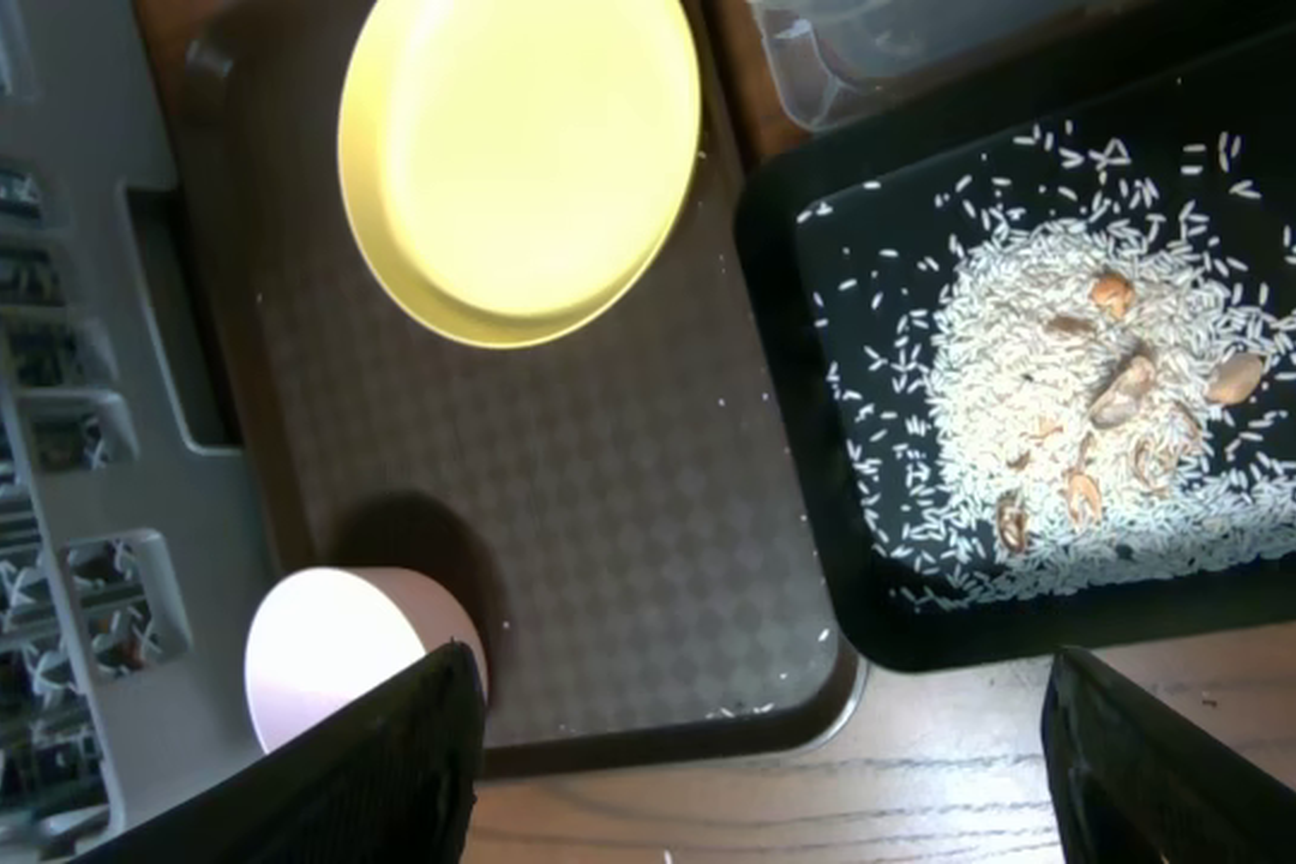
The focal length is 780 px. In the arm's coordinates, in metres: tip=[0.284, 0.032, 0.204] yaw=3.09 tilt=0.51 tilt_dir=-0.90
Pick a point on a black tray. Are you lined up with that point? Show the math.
Black tray: pixel (1189, 46)
Where the gripper would land: (953, 495)
Offset right in the image ≈ 0.074 m
Offset up in the image ≈ 0.153 m
Image right, in the arm's axes = (cos(yaw), sin(yaw)) = (cos(3.09), sin(3.09)) = (-0.999, 0.052)
Image up, in the arm's axes = (-sin(yaw), cos(yaw)) = (-0.052, -0.999)
Move = offset right · image right + offset up · image up = 0.074 · (-0.999, 0.052) + 0.153 · (-0.052, -0.999) = (-0.082, -0.149) m
New position = tip + move = (0.284, 0.032) + (-0.082, -0.149) = (0.202, -0.117) m
Length of the move = √((-0.082)² + (-0.149)²) = 0.170 m
Lined up (within 0.02 m)? 0.170 ≥ 0.02, so no
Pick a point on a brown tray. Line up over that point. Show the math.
Brown tray: pixel (560, 471)
Where the gripper would land: (953, 495)
Offset right in the image ≈ -0.173 m
Offset up in the image ≈ 0.003 m
Image right, in the arm's axes = (cos(yaw), sin(yaw)) = (cos(3.09), sin(3.09)) = (-0.999, 0.052)
Image up, in the arm's axes = (-sin(yaw), cos(yaw)) = (-0.052, -0.999)
Move = offset right · image right + offset up · image up = -0.173 · (-0.999, 0.052) + 0.003 · (-0.052, -0.999) = (0.173, -0.012) m
New position = tip + move = (0.284, 0.032) + (0.173, -0.012) = (0.457, 0.020) m
Length of the move = √(0.173² + (-0.012)²) = 0.173 m
Lined up already (within 0.02 m)? 0.173 ≥ 0.02, so no
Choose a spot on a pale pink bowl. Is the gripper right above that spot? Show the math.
Pale pink bowl: pixel (346, 622)
Where the gripper would land: (953, 495)
Offset right in the image ≈ -0.293 m
Offset up in the image ≈ -0.077 m
Image right, in the arm's axes = (cos(yaw), sin(yaw)) = (cos(3.09), sin(3.09)) = (-0.999, 0.052)
Image up, in the arm's axes = (-sin(yaw), cos(yaw)) = (-0.052, -0.999)
Move = offset right · image right + offset up · image up = -0.293 · (-0.999, 0.052) + (-0.077) · (-0.052, -0.999) = (0.297, 0.062) m
New position = tip + move = (0.284, 0.032) + (0.297, 0.062) = (0.581, 0.094) m
Length of the move = √(0.297² + 0.062²) = 0.303 m
Lined up (within 0.02 m)? 0.303 ≥ 0.02, so no
